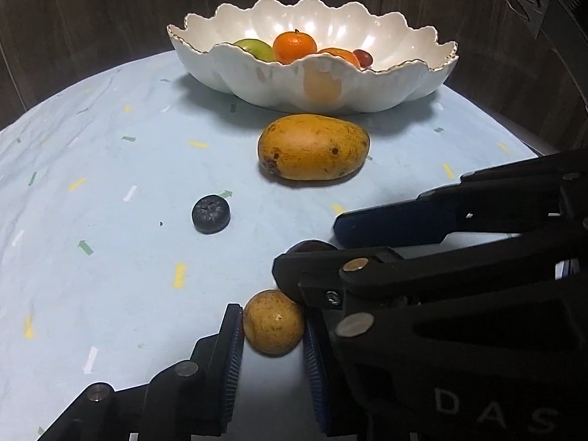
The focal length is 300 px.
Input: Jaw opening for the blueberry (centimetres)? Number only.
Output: 2.1
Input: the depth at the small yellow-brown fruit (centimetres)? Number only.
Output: 10.5
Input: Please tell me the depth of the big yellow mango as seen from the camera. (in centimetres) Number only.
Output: 16.2
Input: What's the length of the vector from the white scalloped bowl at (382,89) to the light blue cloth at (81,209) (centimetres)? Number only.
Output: 22.0
